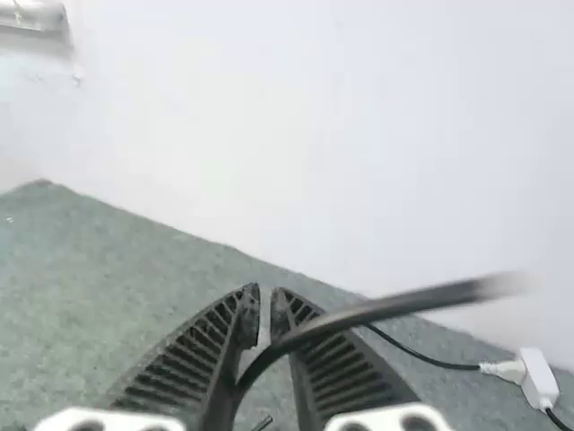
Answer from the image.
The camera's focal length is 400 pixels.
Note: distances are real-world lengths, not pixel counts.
How far from point x=416, y=373 is point x=332, y=407? Answer: The distance is about 0.361 m.
Point x=80, y=113 is how far from the camera? Answer: About 0.557 m.
What's the distance to point x=423, y=70 from the camera position? Answer: The camera is 0.351 m from point x=423, y=70.
